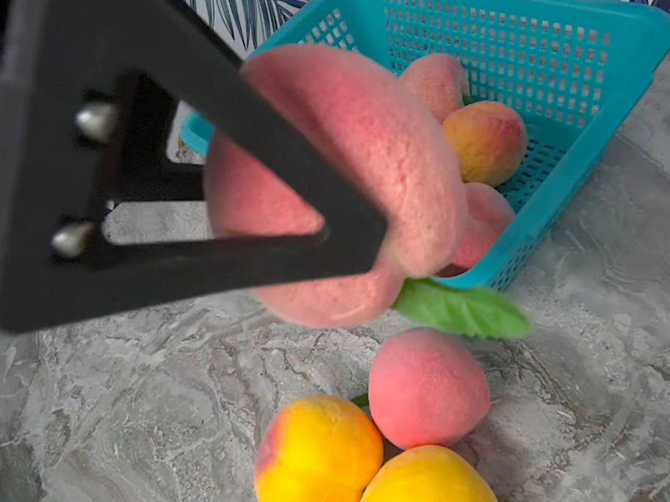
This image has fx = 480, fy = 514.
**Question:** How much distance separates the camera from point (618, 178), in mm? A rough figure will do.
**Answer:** 379

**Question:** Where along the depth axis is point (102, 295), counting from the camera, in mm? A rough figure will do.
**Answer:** 101

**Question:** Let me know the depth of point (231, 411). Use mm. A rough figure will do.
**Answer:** 404

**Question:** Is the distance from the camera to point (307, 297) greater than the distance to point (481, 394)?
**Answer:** No

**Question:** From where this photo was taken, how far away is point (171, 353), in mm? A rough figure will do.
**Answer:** 470

